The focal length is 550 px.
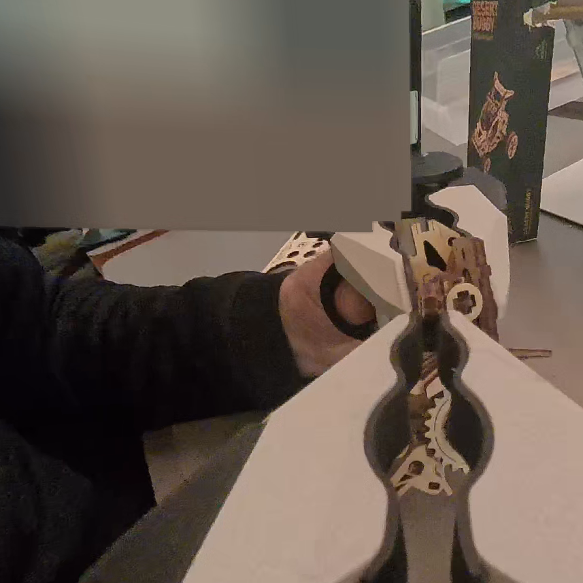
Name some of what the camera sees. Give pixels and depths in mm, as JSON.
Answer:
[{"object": "dark model box", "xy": [508, 135], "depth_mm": 426}, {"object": "assembly", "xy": [459, 290], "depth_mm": 163}]

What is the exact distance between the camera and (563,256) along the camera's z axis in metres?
0.410

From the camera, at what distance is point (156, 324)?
37.7cm

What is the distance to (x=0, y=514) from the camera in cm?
26.8

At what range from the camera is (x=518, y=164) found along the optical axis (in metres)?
0.421

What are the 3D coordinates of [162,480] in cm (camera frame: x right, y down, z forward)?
(-7.7, 12.4, 36.5)

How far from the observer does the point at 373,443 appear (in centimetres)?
8.8

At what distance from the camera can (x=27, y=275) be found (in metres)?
0.408

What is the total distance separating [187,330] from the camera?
368mm

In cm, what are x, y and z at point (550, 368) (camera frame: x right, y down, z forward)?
(16.4, 4.9, 31.6)

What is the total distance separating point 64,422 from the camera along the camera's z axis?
0.417m
